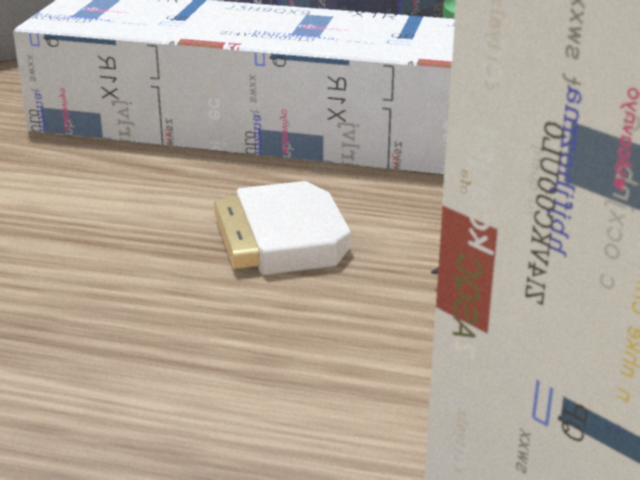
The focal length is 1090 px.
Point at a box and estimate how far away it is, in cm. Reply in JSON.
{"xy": [242, 79], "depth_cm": 36.9}
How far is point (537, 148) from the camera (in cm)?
15.4
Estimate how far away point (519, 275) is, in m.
0.165
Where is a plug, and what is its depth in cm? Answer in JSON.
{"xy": [282, 228], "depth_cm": 31.9}
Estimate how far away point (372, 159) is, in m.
0.373
